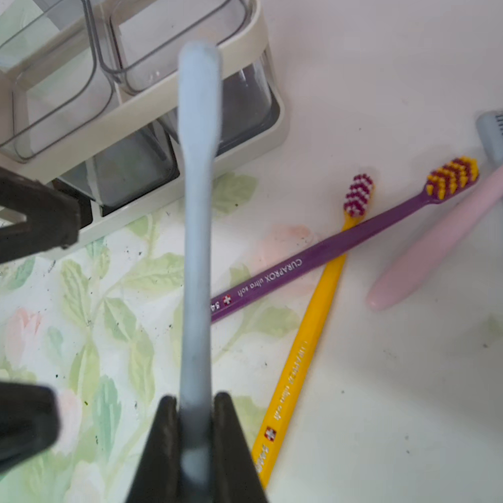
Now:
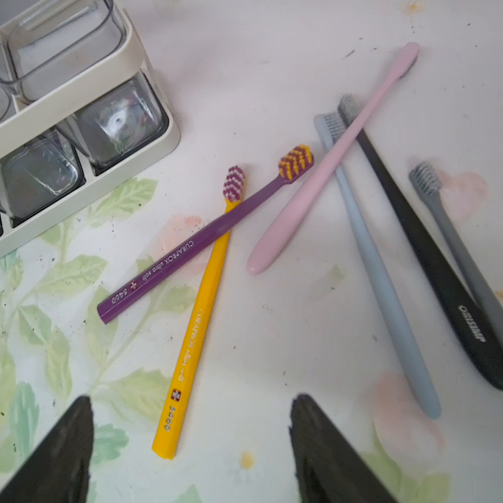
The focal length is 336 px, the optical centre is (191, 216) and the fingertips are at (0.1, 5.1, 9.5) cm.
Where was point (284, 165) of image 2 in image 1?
[436, 182]
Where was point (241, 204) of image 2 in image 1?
[366, 222]
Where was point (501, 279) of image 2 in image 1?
out of view
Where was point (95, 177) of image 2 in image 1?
[189, 170]
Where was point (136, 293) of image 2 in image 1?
[230, 308]
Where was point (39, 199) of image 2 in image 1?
[128, 187]
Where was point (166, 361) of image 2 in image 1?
[258, 390]
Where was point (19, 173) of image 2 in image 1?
[110, 158]
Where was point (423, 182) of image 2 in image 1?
out of view
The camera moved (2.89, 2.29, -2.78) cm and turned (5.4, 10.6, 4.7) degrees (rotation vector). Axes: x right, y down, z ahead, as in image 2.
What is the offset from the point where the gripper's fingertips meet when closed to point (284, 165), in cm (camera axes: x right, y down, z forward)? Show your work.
In image 1: (436, 182)
Lens distortion: small
With the camera's turn undone = (436, 182) rotated by (-5.4, -10.6, -4.7) degrees = (348, 200)
Shift in x = 348 − 284 = 64 px
Pixels from centre = 348 − 191 = 157 px
Depth = (focal length × move right − pixels from centre × move ahead) / shift = (336 × 2.89 − 157 × (-2.78)) / 64 = (971.04 − (-436.46)) / 64 = 1407.5 / 64 = 22.0 cm
Right of the camera ≈ 6.1 cm
Down from the camera ≈ -3.1 cm
From the fingertips = (right, down, depth) − fingertips = (6.1, -3.1, 22.0) − (0.1, 5.1, 9.5) = (6.0, -8.2, 12.5) cm
Would the fingertips close on that exact spot? no
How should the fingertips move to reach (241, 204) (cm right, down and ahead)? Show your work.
In image 1: (366, 222)
Lens distortion: small
With the camera's turn undone = (366, 222) rotated by (-5.4, -10.6, -4.7) degrees = (295, 241)
Shift in x = 295 − 241 = 54 px
Pixels from centre = 295 − 191 = 104 px
Depth = (focal length × move right − pixels from centre × move ahead) / shift = (336 × 2.89 − 104 × (-2.78)) / 54 = (971.04 − (-289.12)) / 54 = 1260.16 / 54 = 23.3 cm
Right of the camera = (x − centre x) × depth / focal length = (241 − 191) × 23.3 / 336 = 3.5 cm
Down from the camera = (y − centre y) × depth / focal length = (204 − 216) × 23.3 / 336 = -0.8 cm
From the fingertips = (right, down, depth) − fingertips = (3.5, -0.8, 23.3) − (0.1, 5.1, 9.5) = (3.4, -5.9, 13.8) cm
Would the fingertips close on that exact spot? no
